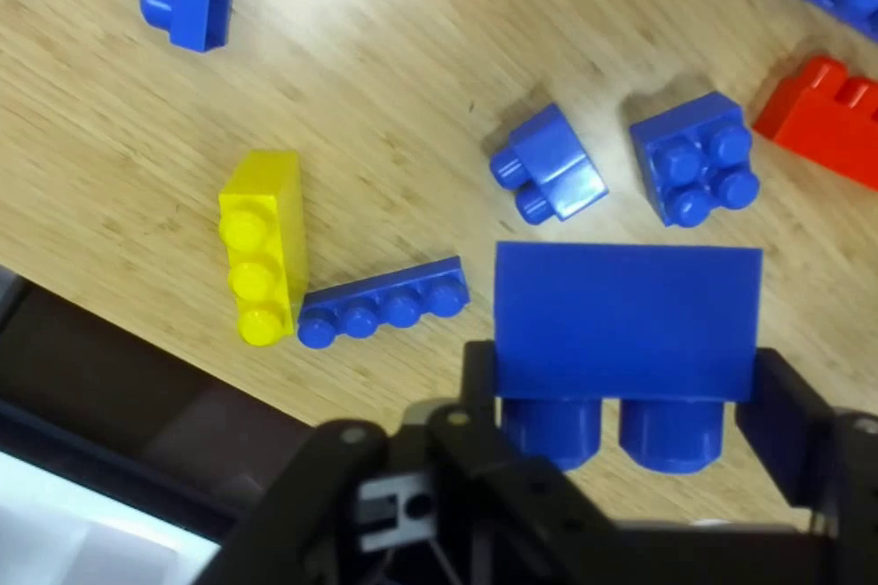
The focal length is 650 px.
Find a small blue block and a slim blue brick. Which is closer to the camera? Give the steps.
Small blue block: at (628, 320), depth ≈ 14.7 cm
Slim blue brick: at (384, 297), depth ≈ 47.5 cm
Depths: 14.7 < 47.5
Closer to the camera: small blue block
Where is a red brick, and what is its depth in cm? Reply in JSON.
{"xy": [859, 138], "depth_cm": 43.6}
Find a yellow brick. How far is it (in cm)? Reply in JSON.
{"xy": [260, 249], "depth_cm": 37.4}
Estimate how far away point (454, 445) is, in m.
0.11
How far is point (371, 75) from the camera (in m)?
0.41
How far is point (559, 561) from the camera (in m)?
0.08
